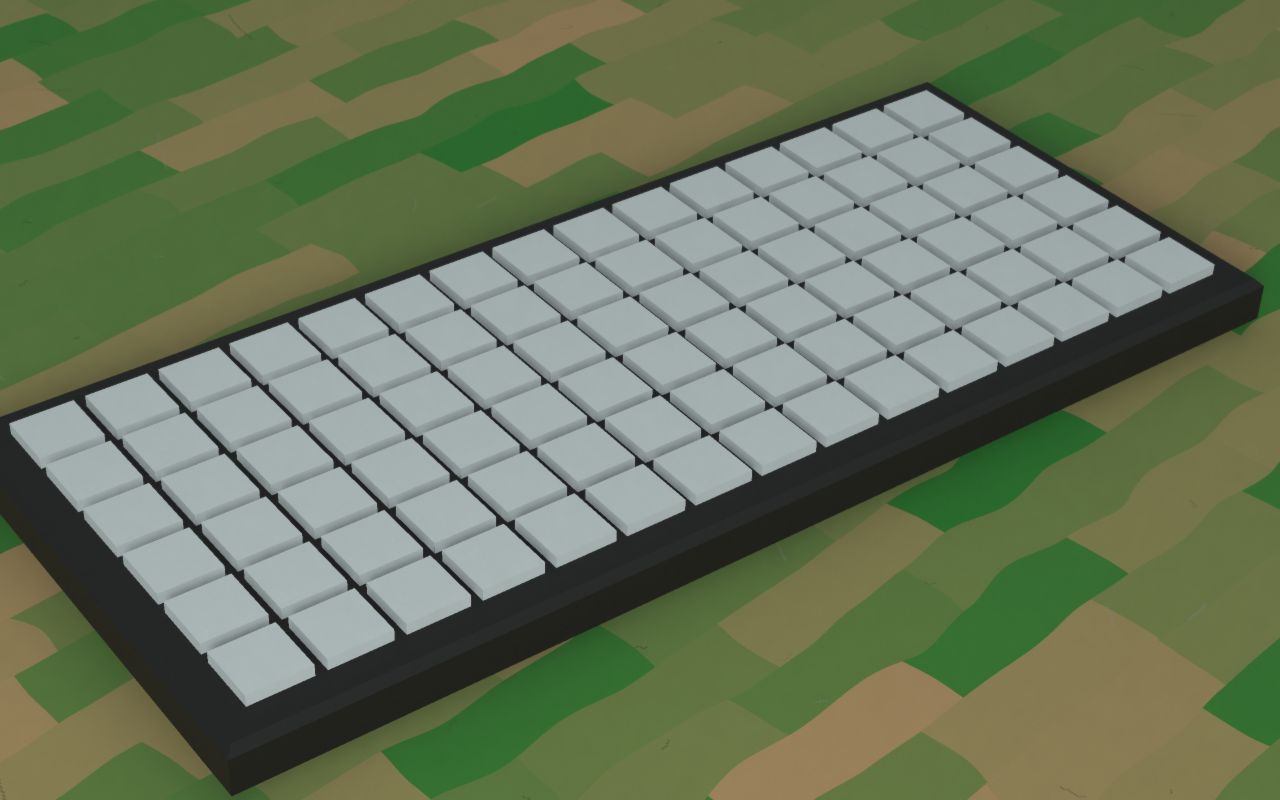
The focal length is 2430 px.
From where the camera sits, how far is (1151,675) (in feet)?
1.721

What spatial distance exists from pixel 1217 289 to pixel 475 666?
22.9 centimetres

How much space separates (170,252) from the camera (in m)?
0.651

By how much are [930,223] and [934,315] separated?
41 millimetres

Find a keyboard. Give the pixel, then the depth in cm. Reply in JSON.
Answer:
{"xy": [583, 417], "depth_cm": 56.7}

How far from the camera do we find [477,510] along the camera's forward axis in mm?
538

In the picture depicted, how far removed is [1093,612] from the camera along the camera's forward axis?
1.775ft

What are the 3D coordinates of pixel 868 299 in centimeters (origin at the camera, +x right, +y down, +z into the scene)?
(5.7, -2.5, 60.9)

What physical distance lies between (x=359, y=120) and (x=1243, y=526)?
0.941ft

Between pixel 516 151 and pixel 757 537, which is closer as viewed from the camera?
pixel 757 537

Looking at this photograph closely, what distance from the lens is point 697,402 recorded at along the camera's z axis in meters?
0.572

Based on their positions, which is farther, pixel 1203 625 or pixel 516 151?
pixel 516 151

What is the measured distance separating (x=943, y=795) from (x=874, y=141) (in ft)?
0.771

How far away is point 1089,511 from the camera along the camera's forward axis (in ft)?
1.870

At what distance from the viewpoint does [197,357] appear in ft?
1.911

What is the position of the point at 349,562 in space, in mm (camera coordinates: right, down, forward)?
(-62, 35, 522)

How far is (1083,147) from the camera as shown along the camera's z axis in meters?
0.707

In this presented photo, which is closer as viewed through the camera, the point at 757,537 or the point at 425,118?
the point at 757,537
